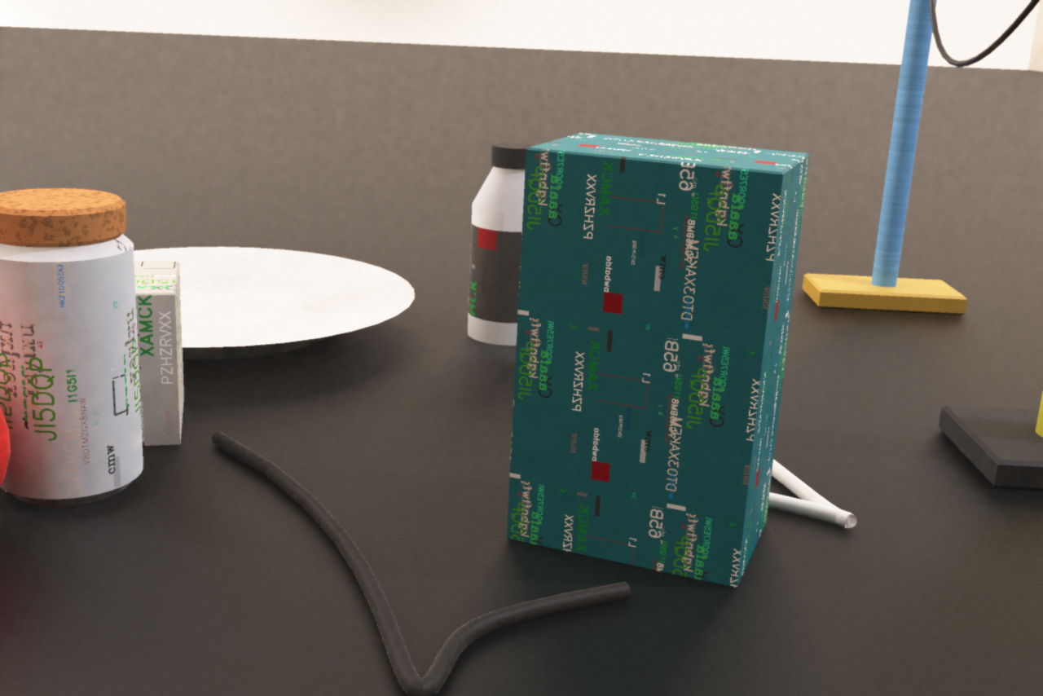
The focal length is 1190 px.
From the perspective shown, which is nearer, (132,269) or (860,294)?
(132,269)

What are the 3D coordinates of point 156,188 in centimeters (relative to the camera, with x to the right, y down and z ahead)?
(-39.2, -17.1, 127.7)

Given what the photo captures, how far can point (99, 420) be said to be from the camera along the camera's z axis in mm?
501

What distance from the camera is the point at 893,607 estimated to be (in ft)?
1.51

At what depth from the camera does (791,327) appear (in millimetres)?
855

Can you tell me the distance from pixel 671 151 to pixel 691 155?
0.038ft

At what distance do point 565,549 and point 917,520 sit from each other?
0.554 ft

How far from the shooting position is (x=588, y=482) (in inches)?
18.85

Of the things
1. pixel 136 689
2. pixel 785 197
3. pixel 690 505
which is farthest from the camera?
pixel 690 505

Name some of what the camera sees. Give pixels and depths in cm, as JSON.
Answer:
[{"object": "box", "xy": [652, 349], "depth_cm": 45.5}]

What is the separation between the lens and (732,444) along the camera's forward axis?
0.45 m

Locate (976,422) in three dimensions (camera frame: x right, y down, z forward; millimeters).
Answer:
(240, 39, 628)

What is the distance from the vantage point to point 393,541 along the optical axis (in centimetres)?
49.3

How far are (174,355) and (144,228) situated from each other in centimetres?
54.6

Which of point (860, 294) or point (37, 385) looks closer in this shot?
point (37, 385)

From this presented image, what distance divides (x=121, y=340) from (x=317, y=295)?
0.35m

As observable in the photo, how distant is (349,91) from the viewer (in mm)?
2552

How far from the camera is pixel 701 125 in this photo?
223.4 cm
